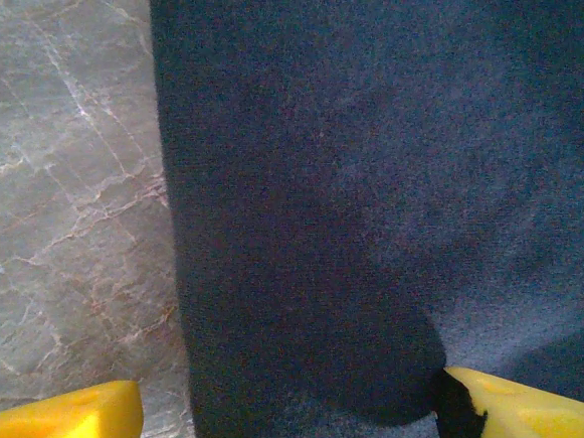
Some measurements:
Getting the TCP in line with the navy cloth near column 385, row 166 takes 27 millimeters to the right and 44 millimeters up.
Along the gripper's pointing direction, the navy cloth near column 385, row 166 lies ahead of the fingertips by 38 millimeters.
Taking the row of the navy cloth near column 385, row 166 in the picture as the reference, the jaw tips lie below it.
